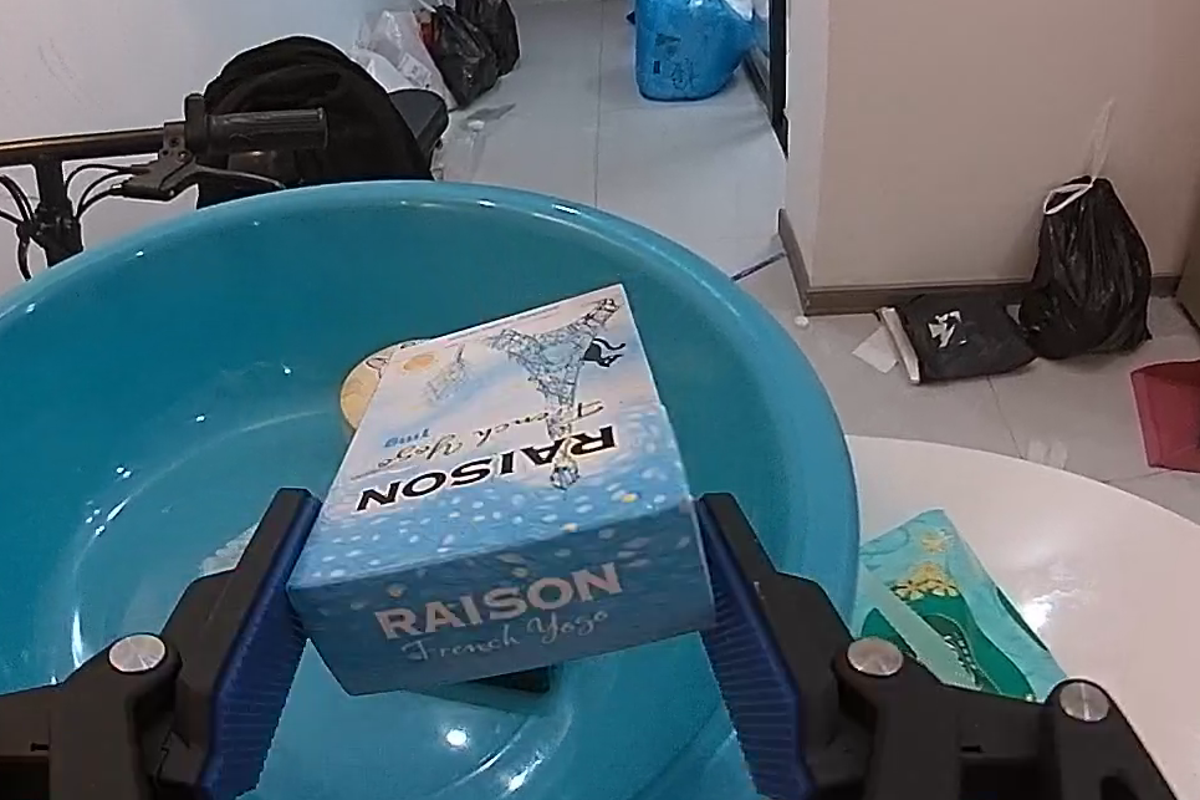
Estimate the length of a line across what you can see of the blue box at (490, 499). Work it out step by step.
Actual size ≈ 5.3 cm
Opposite edges: (304, 546), (679, 452)
Apparent size = √((679 − 304)² + (546 − 452)²) = 387 px
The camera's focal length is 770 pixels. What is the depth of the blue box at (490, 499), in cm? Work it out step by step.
Depth = focal length × actual size / apparent size = 770 × 5.3 / 387 = 10.5 cm
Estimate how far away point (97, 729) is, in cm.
6.1
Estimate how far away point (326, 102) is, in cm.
91.5
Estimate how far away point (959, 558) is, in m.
0.211
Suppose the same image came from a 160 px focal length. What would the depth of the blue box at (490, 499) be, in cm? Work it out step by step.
Depth = focal length × actual size / apparent size = 160 × 5.3 / 387 = 2.2 cm
